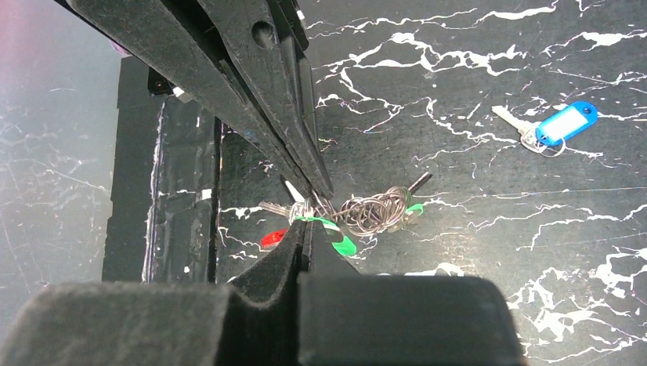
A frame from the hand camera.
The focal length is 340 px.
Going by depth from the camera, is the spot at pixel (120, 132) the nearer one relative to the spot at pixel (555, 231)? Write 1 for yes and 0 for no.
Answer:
0
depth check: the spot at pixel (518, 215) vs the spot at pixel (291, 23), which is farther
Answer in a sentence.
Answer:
The spot at pixel (518, 215) is farther.
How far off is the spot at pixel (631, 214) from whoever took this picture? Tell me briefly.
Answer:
Somewhere near 247 millimeters.
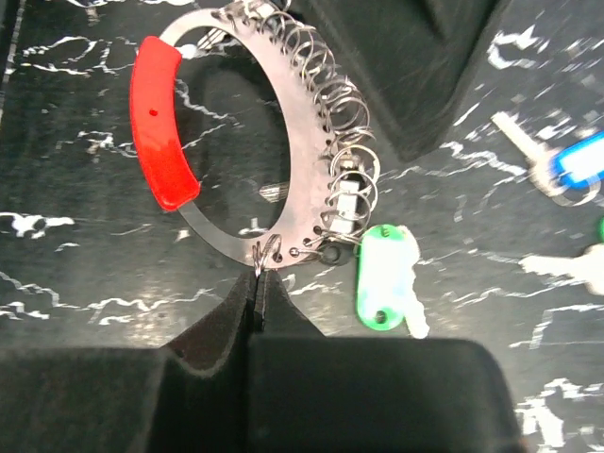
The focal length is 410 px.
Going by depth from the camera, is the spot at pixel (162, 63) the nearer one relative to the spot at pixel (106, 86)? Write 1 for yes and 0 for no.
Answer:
1
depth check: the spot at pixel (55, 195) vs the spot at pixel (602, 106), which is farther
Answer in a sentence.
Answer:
The spot at pixel (602, 106) is farther.
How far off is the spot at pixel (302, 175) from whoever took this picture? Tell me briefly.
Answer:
Somewhere near 189 millimeters.
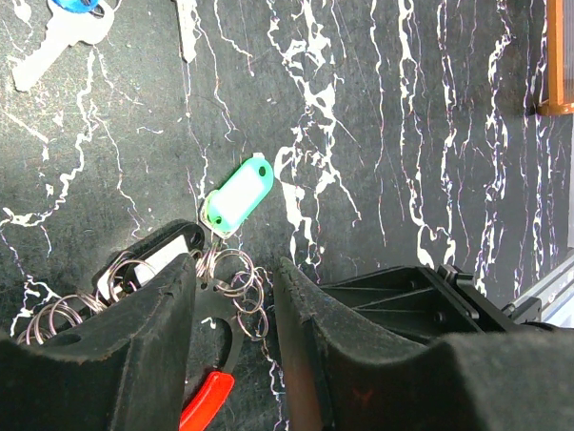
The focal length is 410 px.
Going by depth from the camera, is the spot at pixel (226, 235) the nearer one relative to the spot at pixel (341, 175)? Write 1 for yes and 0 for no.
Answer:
1
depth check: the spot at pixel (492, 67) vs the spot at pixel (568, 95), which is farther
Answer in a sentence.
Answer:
The spot at pixel (568, 95) is farther.
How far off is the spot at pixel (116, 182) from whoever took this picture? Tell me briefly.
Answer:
Somewhere near 178 millimeters.
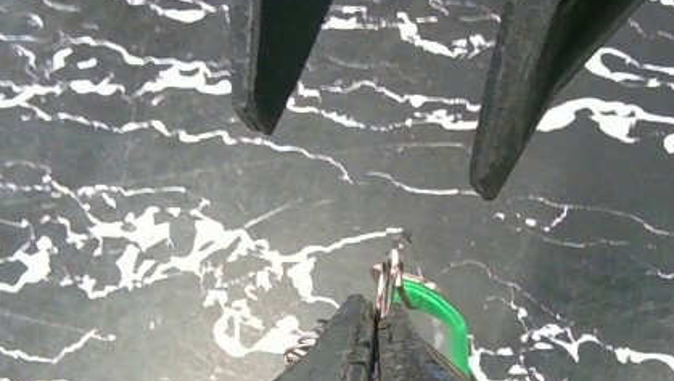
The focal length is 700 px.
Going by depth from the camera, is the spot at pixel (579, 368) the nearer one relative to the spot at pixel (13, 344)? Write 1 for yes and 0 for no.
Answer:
1
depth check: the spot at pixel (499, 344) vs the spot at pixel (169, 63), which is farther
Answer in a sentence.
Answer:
The spot at pixel (169, 63) is farther.
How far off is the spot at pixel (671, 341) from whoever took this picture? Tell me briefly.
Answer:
Somewhere near 250 millimeters.
